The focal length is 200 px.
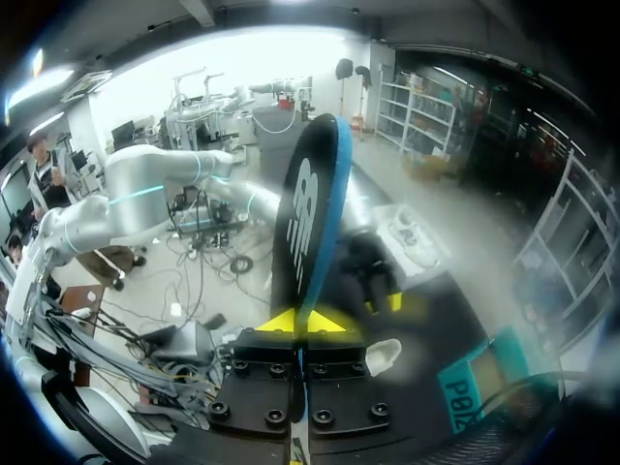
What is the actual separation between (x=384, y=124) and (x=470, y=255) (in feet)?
12.907

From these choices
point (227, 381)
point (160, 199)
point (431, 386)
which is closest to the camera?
point (227, 381)

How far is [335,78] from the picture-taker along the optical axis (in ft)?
11.626

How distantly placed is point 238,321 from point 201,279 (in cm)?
51.9

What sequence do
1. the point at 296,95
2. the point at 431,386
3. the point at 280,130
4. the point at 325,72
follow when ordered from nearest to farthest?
1. the point at 431,386
2. the point at 296,95
3. the point at 280,130
4. the point at 325,72

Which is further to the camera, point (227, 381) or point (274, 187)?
point (274, 187)

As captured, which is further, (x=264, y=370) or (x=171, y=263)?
(x=171, y=263)

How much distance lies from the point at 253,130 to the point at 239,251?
2.940 meters

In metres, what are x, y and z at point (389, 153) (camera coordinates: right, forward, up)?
(1.803, 3.765, 1.698)

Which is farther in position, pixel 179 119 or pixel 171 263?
pixel 171 263

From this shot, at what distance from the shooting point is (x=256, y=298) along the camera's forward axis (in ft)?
4.820

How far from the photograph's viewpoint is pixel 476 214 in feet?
7.855

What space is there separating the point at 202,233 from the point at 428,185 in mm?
3389

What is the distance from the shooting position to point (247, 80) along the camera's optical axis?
3.708 feet

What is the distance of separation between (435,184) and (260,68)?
12.658 feet

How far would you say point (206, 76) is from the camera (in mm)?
2351

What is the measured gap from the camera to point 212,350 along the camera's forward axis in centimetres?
103.9

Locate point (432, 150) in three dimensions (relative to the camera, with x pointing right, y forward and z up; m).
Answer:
(2.371, 2.984, 1.548)

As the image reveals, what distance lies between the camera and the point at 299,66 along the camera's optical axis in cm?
309.0

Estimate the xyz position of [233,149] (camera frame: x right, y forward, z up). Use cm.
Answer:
(-131.6, 348.0, 161.1)

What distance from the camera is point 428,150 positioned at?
3083mm

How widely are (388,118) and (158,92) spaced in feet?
17.918

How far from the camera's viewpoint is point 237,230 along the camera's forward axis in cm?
200.6
